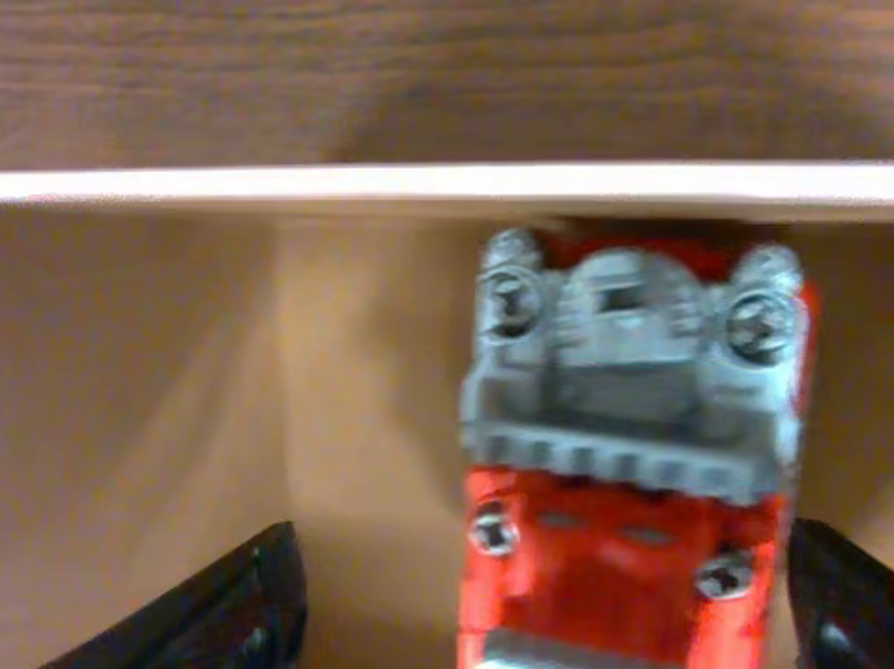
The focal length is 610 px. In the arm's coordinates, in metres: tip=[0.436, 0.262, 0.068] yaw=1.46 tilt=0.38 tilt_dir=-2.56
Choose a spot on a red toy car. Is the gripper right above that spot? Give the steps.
Red toy car: at (631, 466)
Spot straight below the gripper: (548, 519)
Offset right in the picture ≈ 0.015 m
Offset up in the picture ≈ 0.012 m
Picture right, in the arm's axes = (cos(yaw), sin(yaw)) = (cos(1.46), sin(1.46)) = (0.111, 0.994)
Picture up, in the arm's axes = (-sin(yaw), cos(yaw)) = (-0.994, 0.111)
Move = offset right × picture right + offset up × picture up = 0.015 × (0.111, 0.994) + 0.012 × (-0.994, 0.111) = (-0.010, 0.016) m
Goal = tip + move = (0.436, 0.262) + (-0.010, 0.016) = (0.426, 0.278) m
Length of the move = √((-0.010)² + 0.016²) = 0.019 m
Lined up (within 0.02 m)? 0.019 < 0.02, so yes
